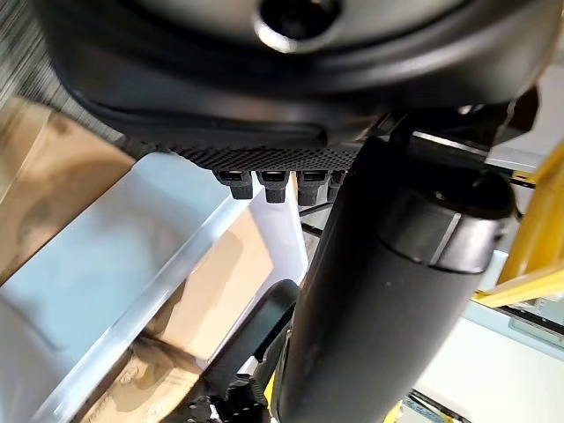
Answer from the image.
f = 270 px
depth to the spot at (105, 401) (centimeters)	36.4
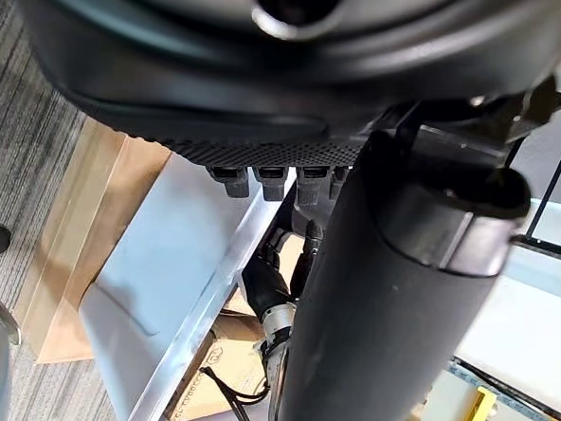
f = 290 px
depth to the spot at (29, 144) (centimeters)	56.5
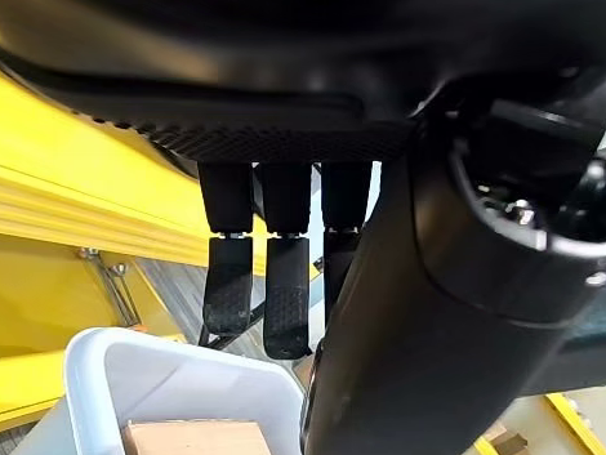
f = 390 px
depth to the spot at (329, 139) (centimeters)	6.9
